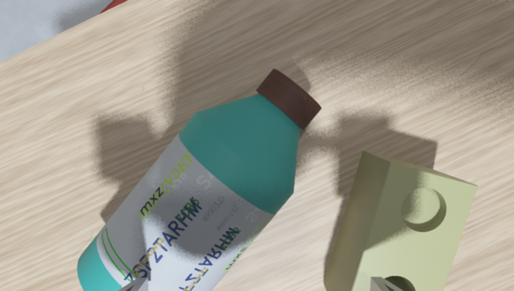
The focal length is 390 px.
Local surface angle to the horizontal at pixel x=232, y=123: 46°
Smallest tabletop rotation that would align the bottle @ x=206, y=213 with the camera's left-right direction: 51°
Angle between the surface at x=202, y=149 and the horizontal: 32°
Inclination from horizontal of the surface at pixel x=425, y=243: 0°
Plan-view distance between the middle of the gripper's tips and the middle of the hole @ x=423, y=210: 8 cm
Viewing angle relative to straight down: 6°
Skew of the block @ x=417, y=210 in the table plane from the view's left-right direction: 75°
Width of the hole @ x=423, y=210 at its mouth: 2 cm
